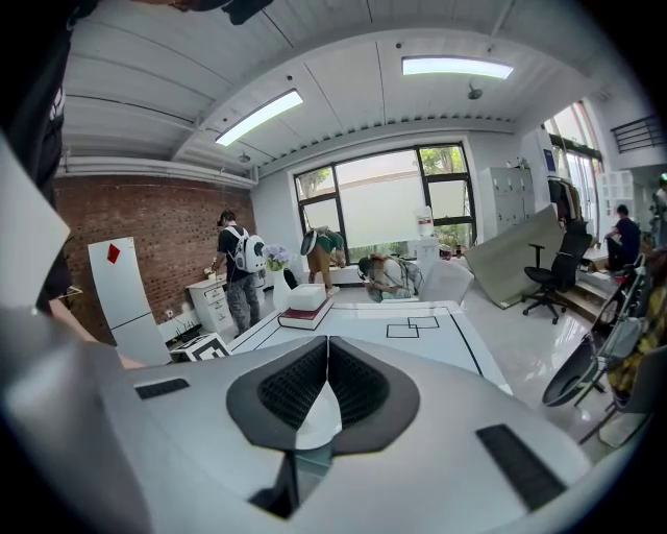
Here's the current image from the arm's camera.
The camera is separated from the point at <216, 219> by 260cm.
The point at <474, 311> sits 150cm from the camera.
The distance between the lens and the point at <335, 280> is 318cm.
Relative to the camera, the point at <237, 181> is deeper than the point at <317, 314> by 222cm.
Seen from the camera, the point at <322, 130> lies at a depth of 223cm.
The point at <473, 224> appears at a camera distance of 232cm.
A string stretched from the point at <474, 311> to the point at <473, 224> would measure 179cm.
